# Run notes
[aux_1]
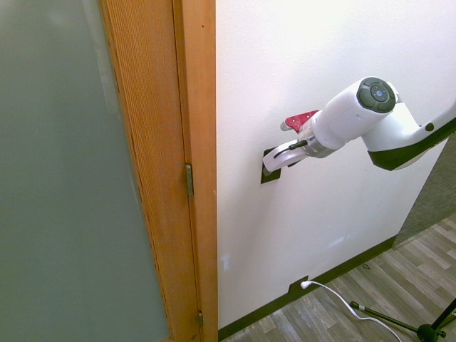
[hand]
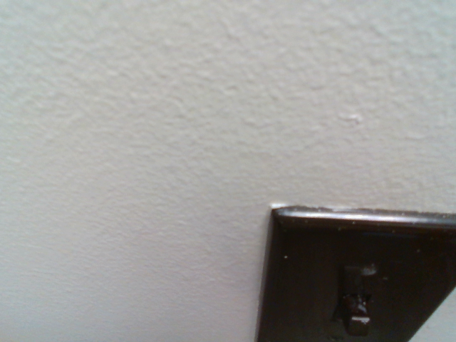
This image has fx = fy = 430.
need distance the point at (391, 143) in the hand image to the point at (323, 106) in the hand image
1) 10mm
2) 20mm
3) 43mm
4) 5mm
2
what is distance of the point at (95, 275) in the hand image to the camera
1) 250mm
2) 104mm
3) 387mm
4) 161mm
4
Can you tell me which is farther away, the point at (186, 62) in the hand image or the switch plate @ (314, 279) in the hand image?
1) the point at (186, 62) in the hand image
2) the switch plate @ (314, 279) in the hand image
2
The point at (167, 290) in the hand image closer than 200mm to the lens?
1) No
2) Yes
2
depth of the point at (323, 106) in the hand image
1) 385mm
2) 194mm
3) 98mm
3
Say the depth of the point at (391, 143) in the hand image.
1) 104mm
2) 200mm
1
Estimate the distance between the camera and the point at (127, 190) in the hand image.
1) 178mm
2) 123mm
2
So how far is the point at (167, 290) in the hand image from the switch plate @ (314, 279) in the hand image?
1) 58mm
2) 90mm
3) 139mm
1
